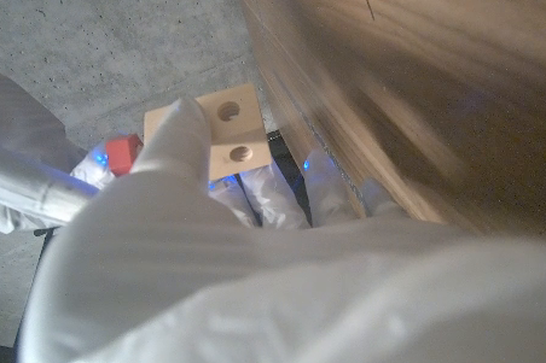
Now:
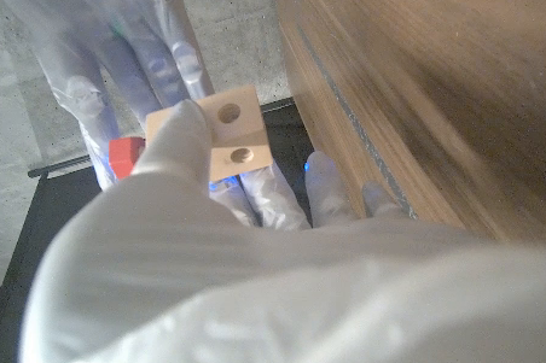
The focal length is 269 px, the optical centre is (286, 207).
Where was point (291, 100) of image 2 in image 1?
[278, 133]
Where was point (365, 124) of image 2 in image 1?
[337, 155]
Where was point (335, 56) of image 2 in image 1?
[304, 96]
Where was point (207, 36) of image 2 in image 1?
[193, 86]
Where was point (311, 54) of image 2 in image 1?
[286, 94]
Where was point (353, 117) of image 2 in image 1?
[327, 148]
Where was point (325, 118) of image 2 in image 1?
[306, 149]
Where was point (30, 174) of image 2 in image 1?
[37, 233]
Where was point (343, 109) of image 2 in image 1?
[318, 141]
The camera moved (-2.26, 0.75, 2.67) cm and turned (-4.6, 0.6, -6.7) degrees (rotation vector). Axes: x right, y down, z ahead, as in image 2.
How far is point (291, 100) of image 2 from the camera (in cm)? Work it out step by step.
Same point in image 1: (278, 133)
Lens distortion: small, but non-square pixels can throw off triangulation
Depth by eye ≈ 81.4 cm
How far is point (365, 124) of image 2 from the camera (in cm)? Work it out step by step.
Same point in image 1: (337, 155)
Lens distortion: small, but non-square pixels can throw off triangulation
Depth by eye ≈ 31.8 cm
